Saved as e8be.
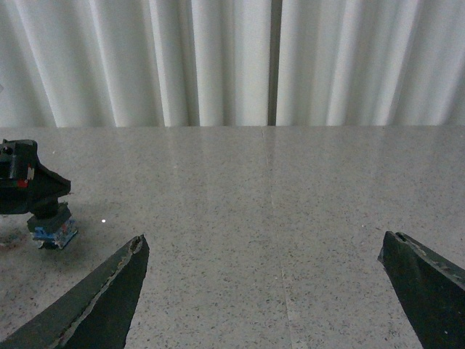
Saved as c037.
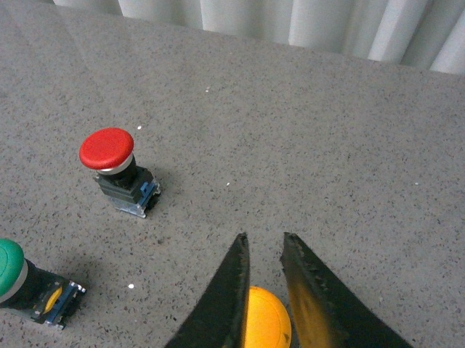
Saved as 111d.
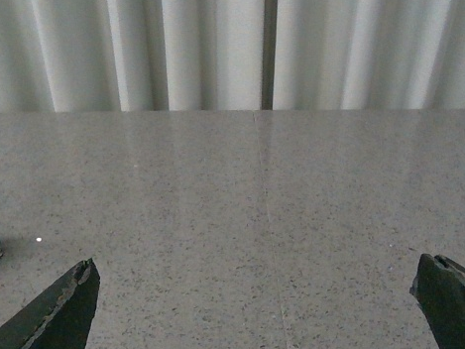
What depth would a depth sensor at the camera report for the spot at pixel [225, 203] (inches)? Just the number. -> 16.7
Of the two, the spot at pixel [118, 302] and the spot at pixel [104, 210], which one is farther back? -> spot at pixel [104, 210]
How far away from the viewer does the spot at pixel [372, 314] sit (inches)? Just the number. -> 11.7
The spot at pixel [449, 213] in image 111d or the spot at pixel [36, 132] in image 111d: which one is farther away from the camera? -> spot at pixel [36, 132] in image 111d
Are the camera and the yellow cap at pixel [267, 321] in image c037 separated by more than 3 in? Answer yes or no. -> yes
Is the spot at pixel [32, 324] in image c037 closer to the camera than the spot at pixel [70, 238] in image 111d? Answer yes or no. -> yes
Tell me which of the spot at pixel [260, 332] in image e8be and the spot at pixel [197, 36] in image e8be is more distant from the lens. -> spot at pixel [197, 36] in image e8be
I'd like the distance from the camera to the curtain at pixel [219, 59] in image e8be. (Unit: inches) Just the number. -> 24.7
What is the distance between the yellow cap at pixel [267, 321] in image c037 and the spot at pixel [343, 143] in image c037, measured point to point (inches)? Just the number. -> 8.8
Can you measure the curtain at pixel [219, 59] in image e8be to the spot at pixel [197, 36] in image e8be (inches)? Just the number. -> 2.5
